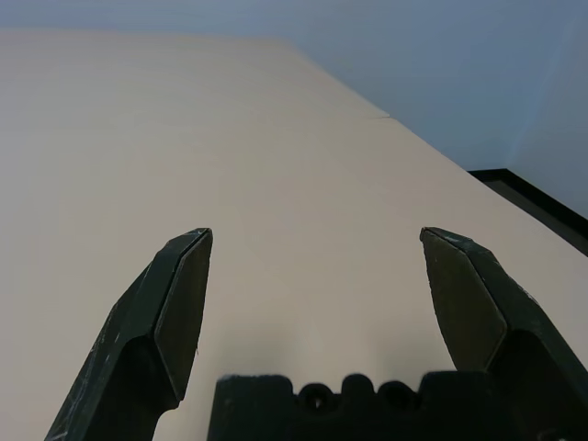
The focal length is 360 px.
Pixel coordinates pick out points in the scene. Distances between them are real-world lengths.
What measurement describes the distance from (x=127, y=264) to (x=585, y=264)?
0.295 metres

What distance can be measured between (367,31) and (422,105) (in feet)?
1.069

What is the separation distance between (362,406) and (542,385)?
0.129 ft

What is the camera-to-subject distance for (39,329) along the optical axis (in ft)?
0.563

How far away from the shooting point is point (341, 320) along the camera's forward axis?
0.188 meters

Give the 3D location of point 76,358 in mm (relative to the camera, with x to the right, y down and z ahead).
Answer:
(-96, 62, 161)

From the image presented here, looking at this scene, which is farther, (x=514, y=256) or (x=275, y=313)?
(x=514, y=256)

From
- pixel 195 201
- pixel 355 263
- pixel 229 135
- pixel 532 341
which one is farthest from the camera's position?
pixel 229 135

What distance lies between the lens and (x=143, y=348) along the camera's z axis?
2.86 inches

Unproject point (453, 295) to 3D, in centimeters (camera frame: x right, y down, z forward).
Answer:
(4.5, 2.0, 9.8)

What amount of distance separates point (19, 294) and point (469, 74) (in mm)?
1277

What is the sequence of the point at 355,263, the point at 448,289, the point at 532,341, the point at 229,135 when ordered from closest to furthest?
the point at 532,341 → the point at 448,289 → the point at 355,263 → the point at 229,135

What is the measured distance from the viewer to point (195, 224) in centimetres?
24.9

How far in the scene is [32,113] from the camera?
0.394 meters

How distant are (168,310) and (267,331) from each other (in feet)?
0.353

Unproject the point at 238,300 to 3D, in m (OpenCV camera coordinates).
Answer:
(-0.027, 0.043, 0.195)

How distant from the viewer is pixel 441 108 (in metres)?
1.173

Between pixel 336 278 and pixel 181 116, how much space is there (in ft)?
0.987

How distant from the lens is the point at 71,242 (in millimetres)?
224

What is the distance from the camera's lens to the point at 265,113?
17.59 inches

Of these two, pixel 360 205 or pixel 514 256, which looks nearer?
pixel 514 256

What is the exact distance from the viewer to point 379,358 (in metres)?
0.170

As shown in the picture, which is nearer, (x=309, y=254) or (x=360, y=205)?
(x=309, y=254)
